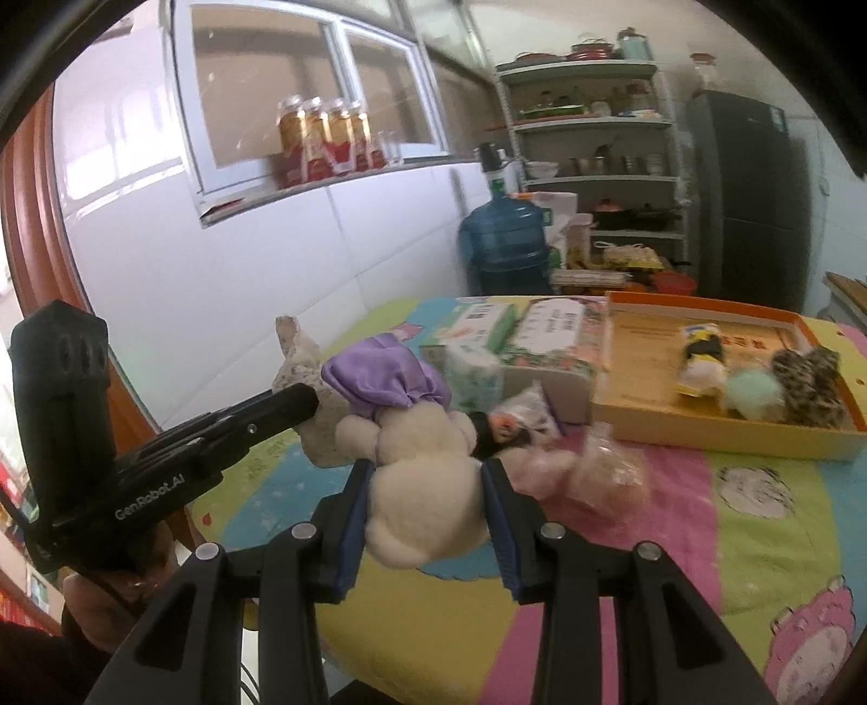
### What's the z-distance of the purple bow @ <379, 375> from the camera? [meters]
0.13 meters

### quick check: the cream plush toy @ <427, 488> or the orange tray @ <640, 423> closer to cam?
the cream plush toy

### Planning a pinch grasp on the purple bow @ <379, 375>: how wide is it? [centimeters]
4 centimeters

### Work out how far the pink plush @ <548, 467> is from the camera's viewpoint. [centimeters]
19 centimeters

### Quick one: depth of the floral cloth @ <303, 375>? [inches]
7 inches

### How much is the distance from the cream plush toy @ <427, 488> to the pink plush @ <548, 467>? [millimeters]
115 millimeters

